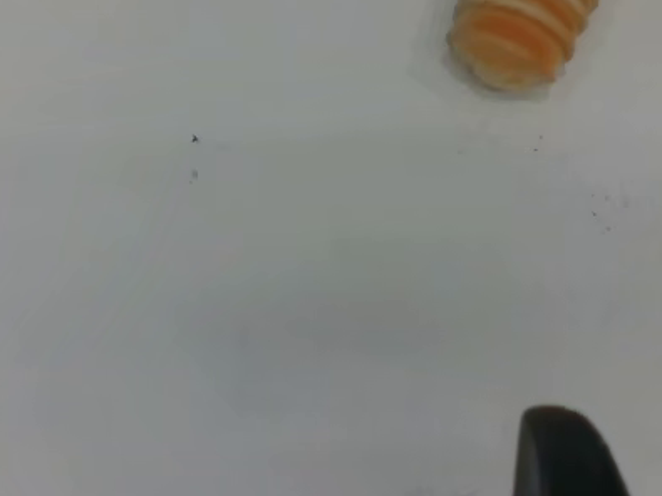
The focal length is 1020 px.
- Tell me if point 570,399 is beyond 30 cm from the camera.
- Yes.
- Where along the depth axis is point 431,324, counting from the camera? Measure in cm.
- About 45.4 cm.
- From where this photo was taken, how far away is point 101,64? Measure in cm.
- I'd say 53.2 cm.
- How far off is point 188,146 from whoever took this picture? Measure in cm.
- 50.5 cm, roughly.
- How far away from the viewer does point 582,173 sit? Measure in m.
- Estimated at 0.486 m.
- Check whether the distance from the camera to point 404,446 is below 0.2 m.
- No.
